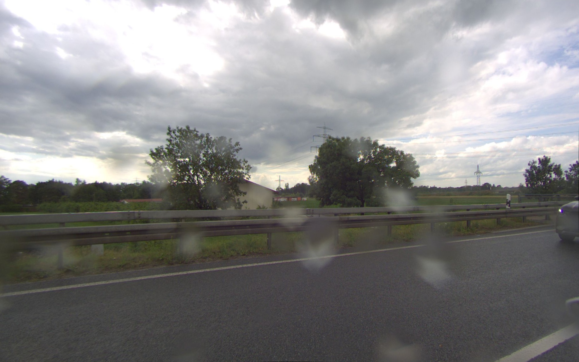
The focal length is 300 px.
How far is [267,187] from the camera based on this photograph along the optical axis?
73559mm

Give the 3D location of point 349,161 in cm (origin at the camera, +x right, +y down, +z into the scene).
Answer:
(654, -232, 3356)

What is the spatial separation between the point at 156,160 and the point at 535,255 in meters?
25.7

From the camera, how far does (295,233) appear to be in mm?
9662

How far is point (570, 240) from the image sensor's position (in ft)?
28.0

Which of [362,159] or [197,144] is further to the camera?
[362,159]

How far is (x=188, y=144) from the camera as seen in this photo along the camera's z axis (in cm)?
2619

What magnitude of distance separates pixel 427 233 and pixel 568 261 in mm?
3498

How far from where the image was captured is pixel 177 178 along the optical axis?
1027 inches

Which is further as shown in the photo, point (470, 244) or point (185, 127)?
point (185, 127)

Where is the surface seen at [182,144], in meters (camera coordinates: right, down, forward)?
(-9.29, -3.11, 25.20)

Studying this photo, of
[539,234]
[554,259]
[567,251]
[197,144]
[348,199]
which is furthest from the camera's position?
[348,199]

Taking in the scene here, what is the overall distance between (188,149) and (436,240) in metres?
21.9

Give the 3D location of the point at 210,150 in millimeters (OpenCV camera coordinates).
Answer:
(-7252, -2843, 26544)

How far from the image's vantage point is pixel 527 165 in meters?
54.5

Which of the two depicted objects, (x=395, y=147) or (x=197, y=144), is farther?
(x=395, y=147)

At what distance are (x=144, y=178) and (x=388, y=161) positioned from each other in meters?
25.4

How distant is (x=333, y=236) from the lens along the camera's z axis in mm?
8131

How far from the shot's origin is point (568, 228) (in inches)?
355

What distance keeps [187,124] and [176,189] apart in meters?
5.81

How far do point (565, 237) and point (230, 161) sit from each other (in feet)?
70.6

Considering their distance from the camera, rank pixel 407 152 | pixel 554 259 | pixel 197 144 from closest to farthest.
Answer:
pixel 554 259 < pixel 197 144 < pixel 407 152

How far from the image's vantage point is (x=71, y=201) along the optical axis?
77877mm
